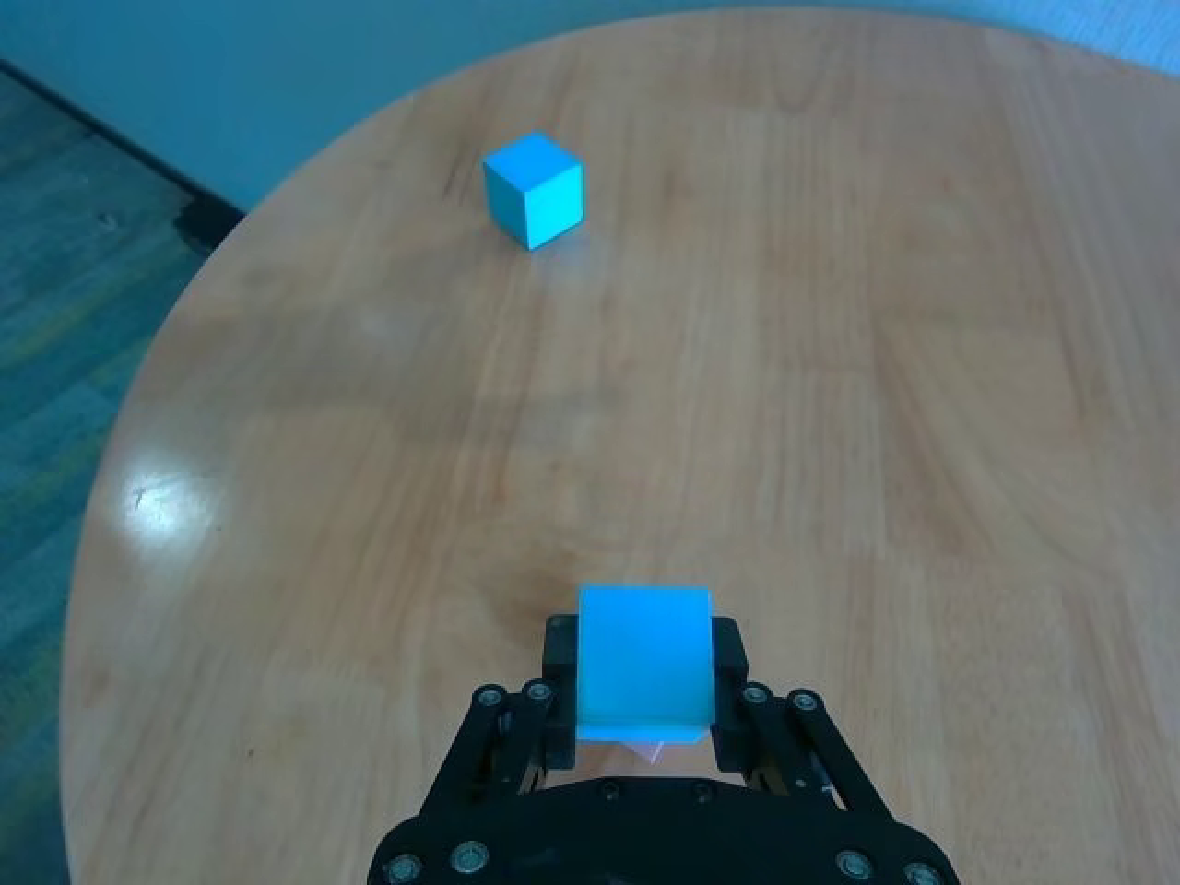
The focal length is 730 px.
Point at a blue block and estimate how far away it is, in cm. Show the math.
Position in the image: (530, 176)
Endpoints: (511, 144), (561, 232)
Size in pixels = sqrt((561 - 511)^2 + (232 - 144)^2) = 101 px
Actual size ≈ 4.2 cm
Depth = focal length * actual size / size in pixels = 730 * 4.2 / 101 = 30.4 cm
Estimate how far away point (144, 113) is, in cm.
132.1
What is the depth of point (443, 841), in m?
0.096
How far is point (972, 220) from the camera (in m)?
0.331
